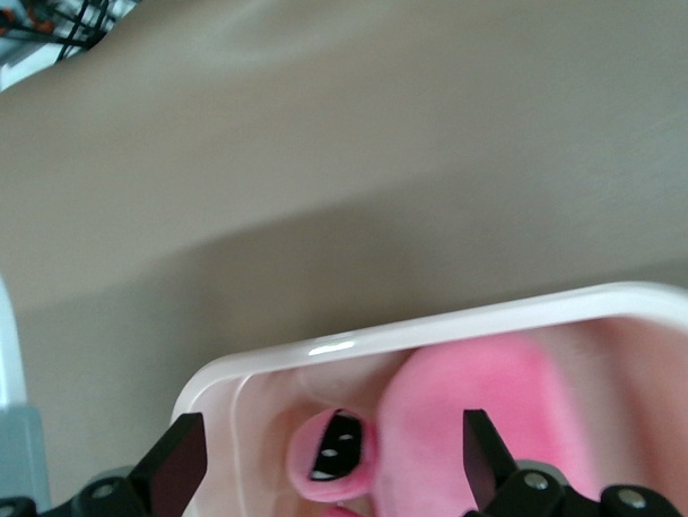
What's the approach distance from the fingertips to the box at (281, 367)?
9.0 cm
How far to the side of the end effector does the box at (281, 367) lie?
left by 3.6 cm
